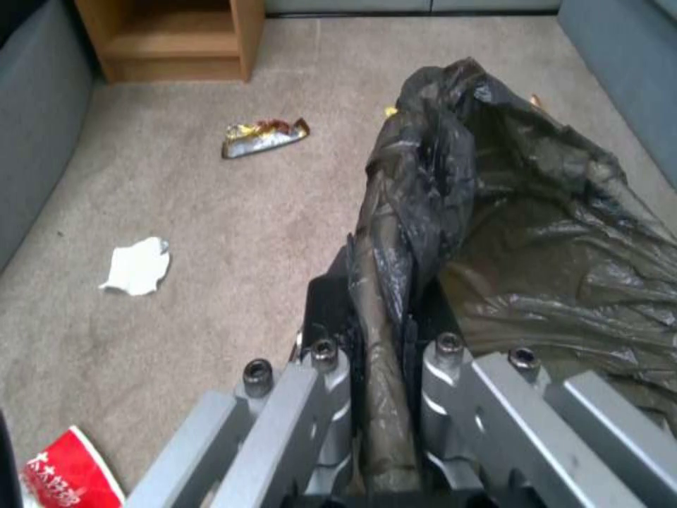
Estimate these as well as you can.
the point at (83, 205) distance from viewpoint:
73 cm.
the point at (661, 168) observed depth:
71 cm.
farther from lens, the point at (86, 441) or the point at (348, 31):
The point at (348, 31).
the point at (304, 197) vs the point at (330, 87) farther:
The point at (330, 87).
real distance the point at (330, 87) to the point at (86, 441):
78 cm.
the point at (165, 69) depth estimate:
95 cm.
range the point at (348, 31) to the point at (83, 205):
82 cm.
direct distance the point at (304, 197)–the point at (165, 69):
55 cm.
